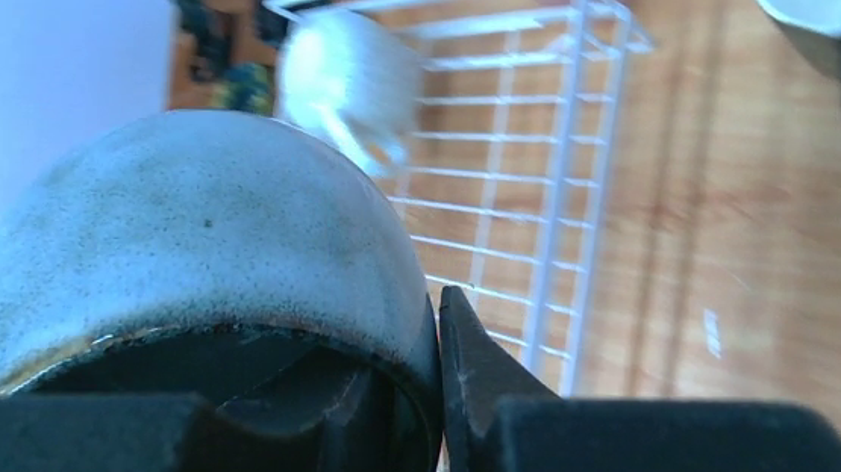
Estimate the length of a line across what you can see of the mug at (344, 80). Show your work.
Physical span ~ 11.5 cm
Edges: (284, 42), (416, 126)
Apparent span = sqrt((416 - 284)**2 + (126 - 42)**2) = 156 px
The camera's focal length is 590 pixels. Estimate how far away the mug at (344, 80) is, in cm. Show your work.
Depth = focal length * physical span / apparent span = 590 * 11.5 / 156 = 43.5 cm
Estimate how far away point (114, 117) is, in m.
0.81
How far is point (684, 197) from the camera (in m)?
0.37
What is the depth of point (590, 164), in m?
0.41
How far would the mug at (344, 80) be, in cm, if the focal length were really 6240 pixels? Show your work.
Depth = focal length * physical span / apparent span = 6240 * 11.5 / 156 = 460.0 cm
